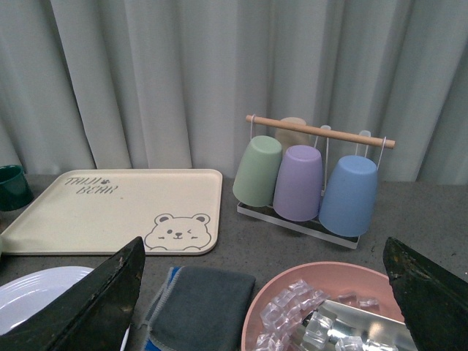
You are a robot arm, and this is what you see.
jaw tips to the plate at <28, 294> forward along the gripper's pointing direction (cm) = 19.2
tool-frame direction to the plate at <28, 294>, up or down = down
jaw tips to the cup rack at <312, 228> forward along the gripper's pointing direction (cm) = 32.6
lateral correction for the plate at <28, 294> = left
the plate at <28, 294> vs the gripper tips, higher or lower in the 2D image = lower
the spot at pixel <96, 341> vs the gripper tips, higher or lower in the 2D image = lower
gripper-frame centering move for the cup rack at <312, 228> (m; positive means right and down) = (0.129, 0.263)
